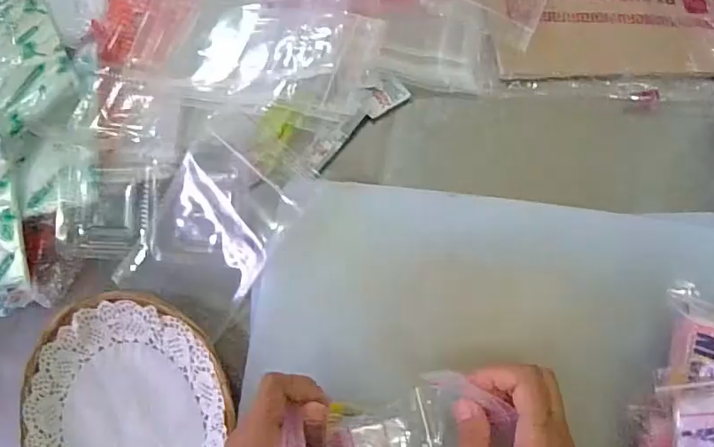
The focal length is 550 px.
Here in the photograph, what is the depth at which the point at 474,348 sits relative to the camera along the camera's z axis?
0.326 metres

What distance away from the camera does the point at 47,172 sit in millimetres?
415

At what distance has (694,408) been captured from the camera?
255mm

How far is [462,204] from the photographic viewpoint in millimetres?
351

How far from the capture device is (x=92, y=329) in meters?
0.401

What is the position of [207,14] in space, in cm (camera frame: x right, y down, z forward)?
(-13.5, -18.0, 44.1)

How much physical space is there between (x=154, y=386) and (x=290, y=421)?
0.152 m

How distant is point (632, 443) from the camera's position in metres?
0.287

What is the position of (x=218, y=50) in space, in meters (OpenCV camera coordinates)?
(-0.117, -0.141, 0.426)

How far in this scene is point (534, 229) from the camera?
335mm

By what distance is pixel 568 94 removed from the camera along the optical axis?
411 mm

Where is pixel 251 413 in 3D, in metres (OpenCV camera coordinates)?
(-0.061, 0.103, 0.287)

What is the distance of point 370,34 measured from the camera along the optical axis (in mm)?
430
